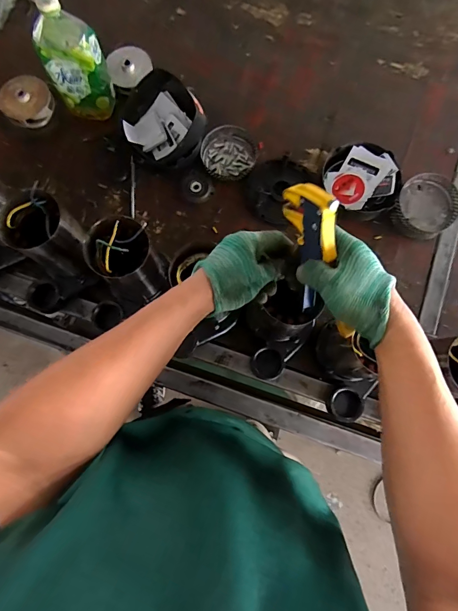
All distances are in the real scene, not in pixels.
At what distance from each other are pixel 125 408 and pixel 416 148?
714 millimetres

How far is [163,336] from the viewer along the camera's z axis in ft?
1.23

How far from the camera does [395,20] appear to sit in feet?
2.56

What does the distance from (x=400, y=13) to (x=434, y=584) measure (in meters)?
1.00

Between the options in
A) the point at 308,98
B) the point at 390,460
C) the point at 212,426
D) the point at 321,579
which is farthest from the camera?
the point at 308,98

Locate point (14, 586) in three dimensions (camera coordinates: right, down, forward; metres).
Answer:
(-0.108, 0.142, 0.185)

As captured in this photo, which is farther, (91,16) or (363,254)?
(91,16)

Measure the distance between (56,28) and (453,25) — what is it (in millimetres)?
789

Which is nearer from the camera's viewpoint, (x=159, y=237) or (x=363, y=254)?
(x=363, y=254)

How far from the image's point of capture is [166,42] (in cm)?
75.9

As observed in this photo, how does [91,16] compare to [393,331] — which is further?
[91,16]

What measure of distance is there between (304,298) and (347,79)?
21.87 inches

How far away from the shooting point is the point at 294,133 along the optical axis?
2.402 ft

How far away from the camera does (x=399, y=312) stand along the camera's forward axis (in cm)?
35.4

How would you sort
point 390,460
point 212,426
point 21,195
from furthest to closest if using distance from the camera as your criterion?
1. point 21,195
2. point 212,426
3. point 390,460

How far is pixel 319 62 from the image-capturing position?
2.466ft

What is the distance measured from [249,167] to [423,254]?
368 mm

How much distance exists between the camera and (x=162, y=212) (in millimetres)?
700

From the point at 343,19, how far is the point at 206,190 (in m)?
0.49

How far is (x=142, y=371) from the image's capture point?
1.198 ft

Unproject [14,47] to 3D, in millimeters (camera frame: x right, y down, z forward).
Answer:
(-476, -572, 811)

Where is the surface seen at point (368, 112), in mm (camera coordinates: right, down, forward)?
(282, -389, 737)

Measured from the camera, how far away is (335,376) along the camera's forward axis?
24.38 inches
